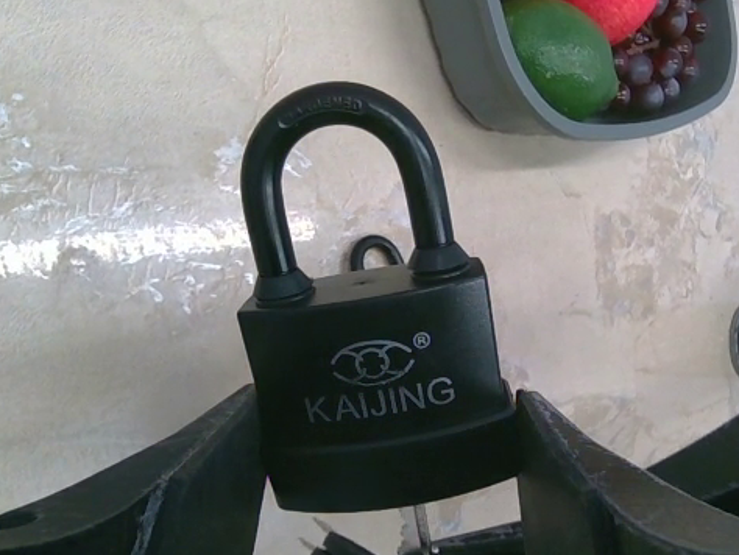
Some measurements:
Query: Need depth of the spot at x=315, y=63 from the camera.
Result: About 29.8 centimeters.
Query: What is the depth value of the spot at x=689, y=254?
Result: About 48.0 centimeters.
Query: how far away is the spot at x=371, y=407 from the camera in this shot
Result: About 12.4 centimeters.
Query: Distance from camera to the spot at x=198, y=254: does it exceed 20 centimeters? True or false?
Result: True.
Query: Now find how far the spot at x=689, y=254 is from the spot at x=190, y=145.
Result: About 40.4 centimeters.
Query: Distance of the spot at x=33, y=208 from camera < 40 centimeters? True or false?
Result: True.
